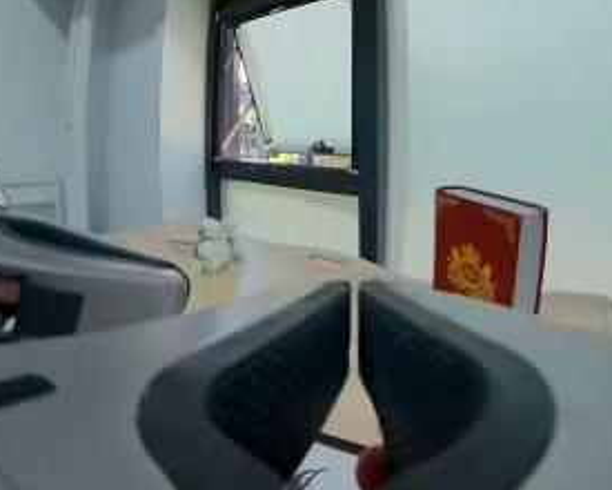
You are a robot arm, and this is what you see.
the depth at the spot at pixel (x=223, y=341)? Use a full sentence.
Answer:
The spot at pixel (x=223, y=341) has a depth from the camera of 8 centimetres.
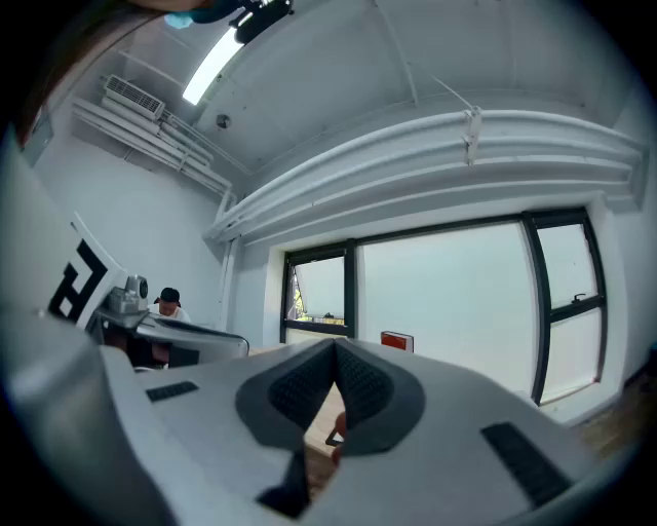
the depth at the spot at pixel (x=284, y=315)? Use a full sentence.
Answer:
The spot at pixel (x=284, y=315) has a depth from the camera of 174 centimetres.
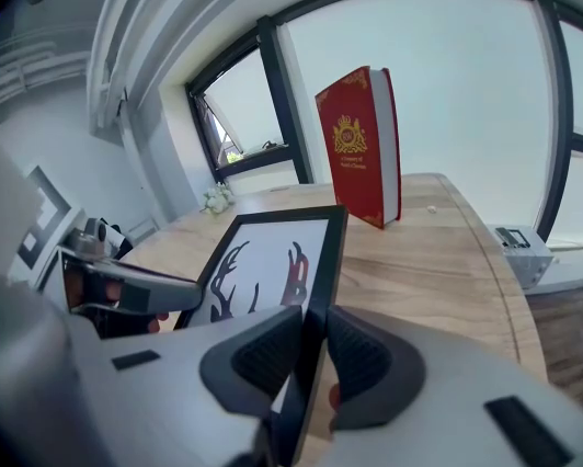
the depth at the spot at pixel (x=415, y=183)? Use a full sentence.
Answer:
The spot at pixel (x=415, y=183) has a depth from the camera of 40 centimetres.
